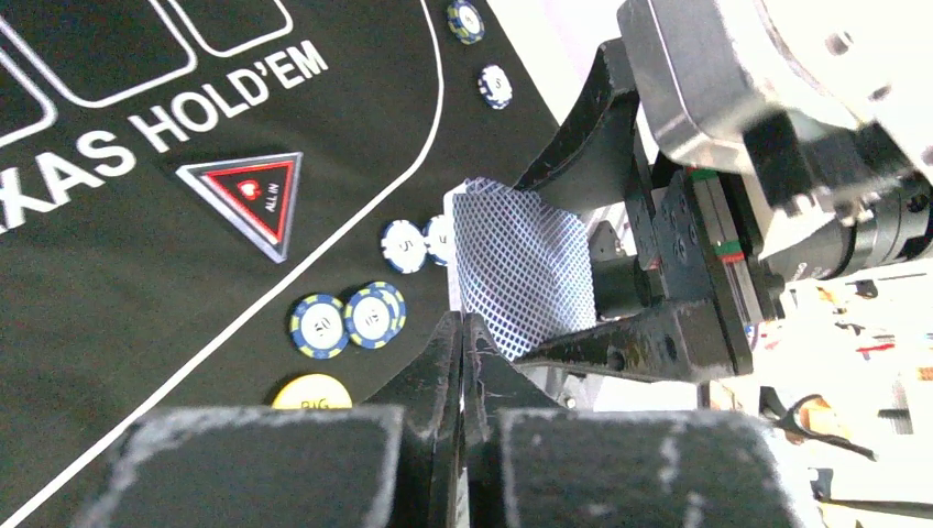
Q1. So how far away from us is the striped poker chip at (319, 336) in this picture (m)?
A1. 0.29 m

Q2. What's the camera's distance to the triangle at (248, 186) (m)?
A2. 0.27 m

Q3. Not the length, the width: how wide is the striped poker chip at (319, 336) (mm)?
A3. 32 mm

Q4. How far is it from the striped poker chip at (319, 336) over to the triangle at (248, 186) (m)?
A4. 0.10 m

